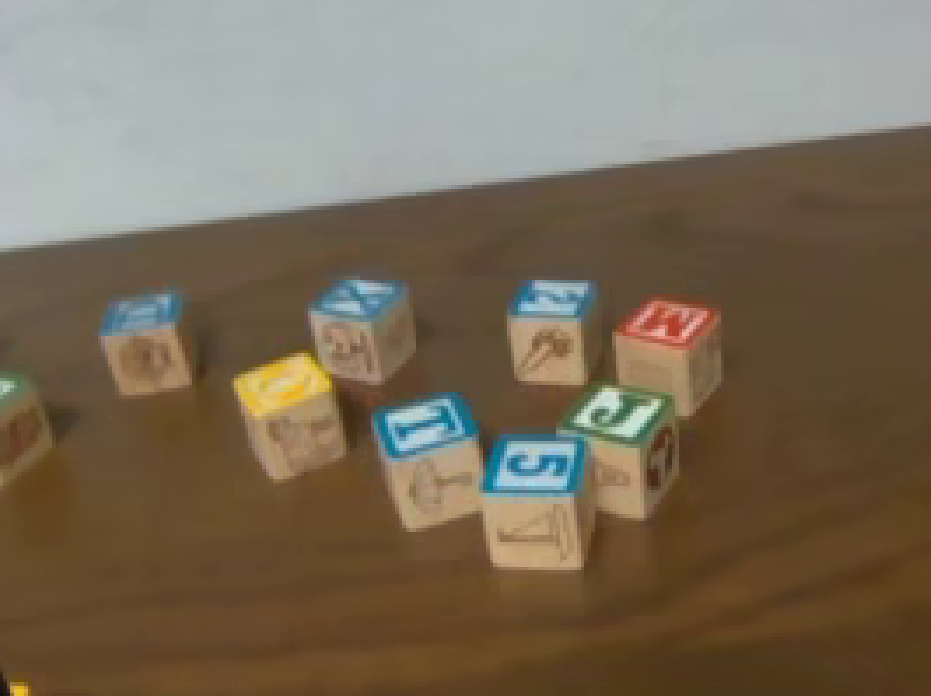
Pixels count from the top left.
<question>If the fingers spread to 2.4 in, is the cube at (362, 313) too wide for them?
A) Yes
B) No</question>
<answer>B</answer>
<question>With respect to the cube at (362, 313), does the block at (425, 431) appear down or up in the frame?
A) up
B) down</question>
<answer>B</answer>
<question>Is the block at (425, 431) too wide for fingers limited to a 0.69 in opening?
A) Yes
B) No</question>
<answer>A</answer>
